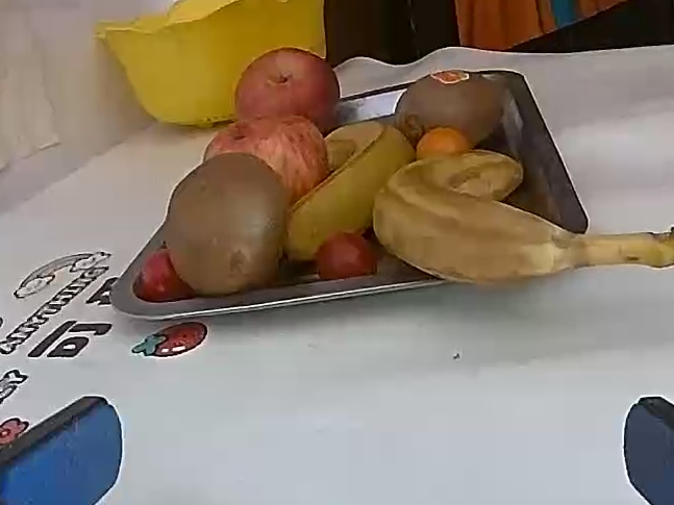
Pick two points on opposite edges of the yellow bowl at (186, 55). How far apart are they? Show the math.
Actual span ≈ 16.8 cm
Endpoints: (130, 83), (323, 22)
Span in the image = √((323 - 130)² + (83 - 22)²) = 202 px
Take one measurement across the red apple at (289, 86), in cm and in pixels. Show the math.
Actual span ≈ 7.1 cm
Endpoints: (238, 80), (340, 93)
Span in the image = √((340 - 238)² + (93 - 80)²) = 103 px
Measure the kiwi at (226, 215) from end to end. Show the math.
Actual span ≈ 6.1 cm
Endpoints: (213, 295), (238, 152)
Span in the image = √((238 - 213)² + (295 - 152)²) = 145 px
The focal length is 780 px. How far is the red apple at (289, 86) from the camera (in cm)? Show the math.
Depth = focal length × actual span / span in the image = 780 × 7.1 / 103 = 53.8 cm
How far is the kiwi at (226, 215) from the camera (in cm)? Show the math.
Depth = focal length × actual span / span in the image = 780 × 6.1 / 145 = 32.8 cm
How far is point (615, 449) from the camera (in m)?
0.199
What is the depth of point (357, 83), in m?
0.680
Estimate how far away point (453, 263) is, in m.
0.257
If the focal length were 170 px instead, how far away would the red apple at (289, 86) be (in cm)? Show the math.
Depth = focal length × actual span / span in the image = 170 × 7.1 / 103 = 11.7 cm
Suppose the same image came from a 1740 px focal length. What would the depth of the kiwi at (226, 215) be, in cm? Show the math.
Depth = focal length × actual span / span in the image = 1740 × 6.1 / 145 = 73.2 cm
